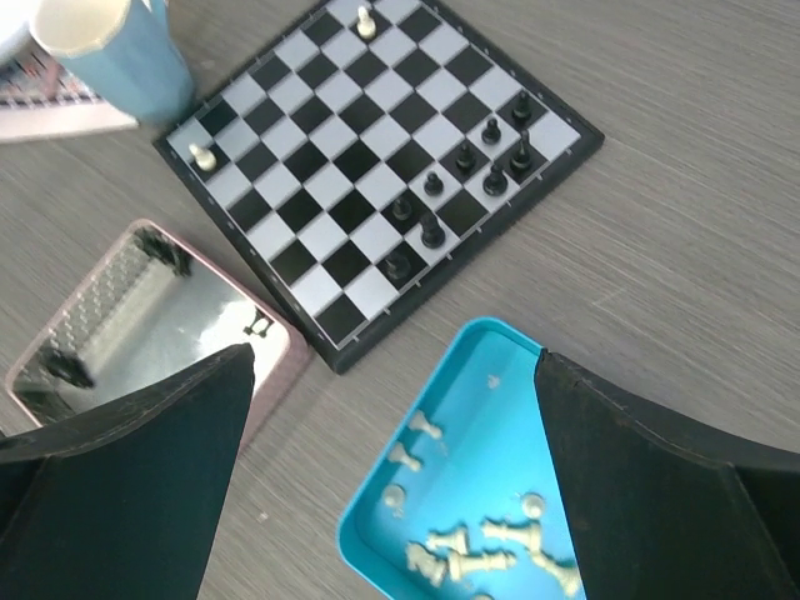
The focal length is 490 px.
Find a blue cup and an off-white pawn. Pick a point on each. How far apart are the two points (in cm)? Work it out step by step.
Blue cup: at (115, 44), depth ≈ 36.5 cm
Off-white pawn: at (204, 156), depth ≈ 42.6 cm
Gap across the image ≈ 8.0 cm
Depth gap = 42.6 - 36.5 = 6.1 cm
Straight-line distance = √(gap across the image² + depth gap²) = √(8.0² + 6.1²) = 10.1 cm
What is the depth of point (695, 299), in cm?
35.9
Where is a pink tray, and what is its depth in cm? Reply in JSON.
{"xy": [143, 318], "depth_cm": 42.1}
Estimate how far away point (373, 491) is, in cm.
35.8
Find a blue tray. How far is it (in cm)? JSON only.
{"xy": [490, 459], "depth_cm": 35.3}
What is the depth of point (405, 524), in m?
0.351
